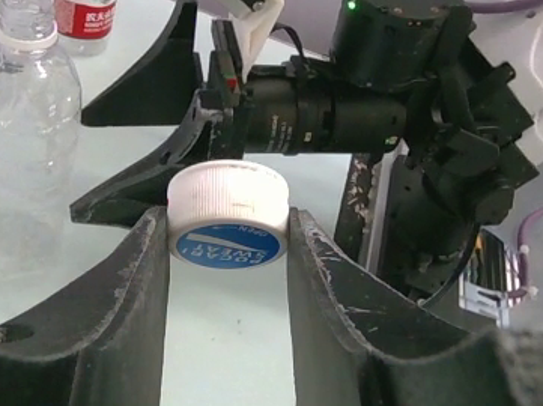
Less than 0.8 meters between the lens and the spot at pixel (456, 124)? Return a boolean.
true
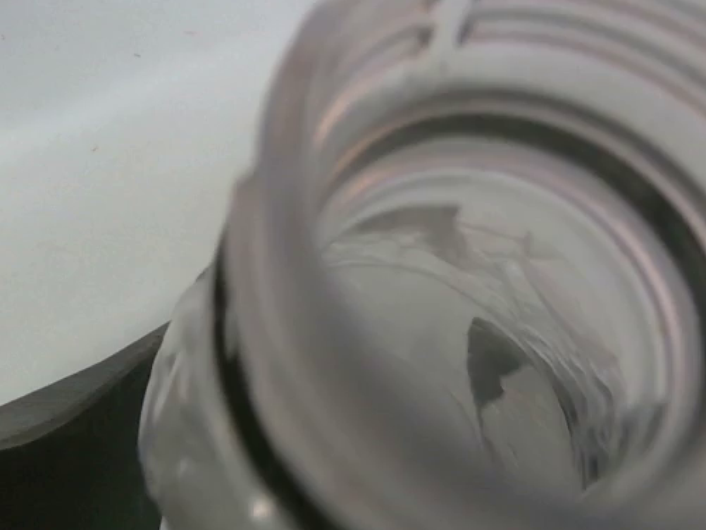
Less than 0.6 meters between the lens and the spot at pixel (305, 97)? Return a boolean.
true
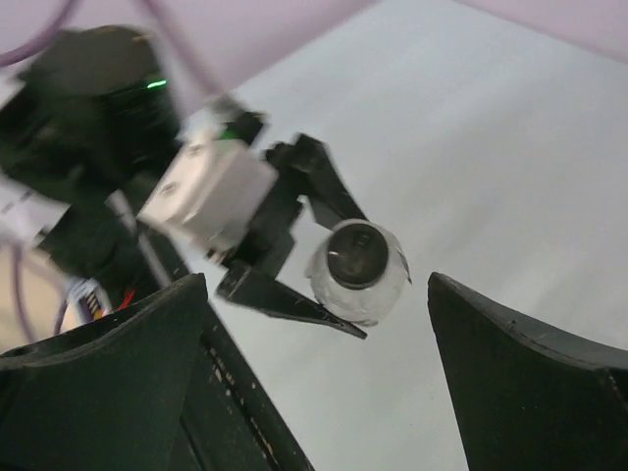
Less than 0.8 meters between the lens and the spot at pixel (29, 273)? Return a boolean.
true
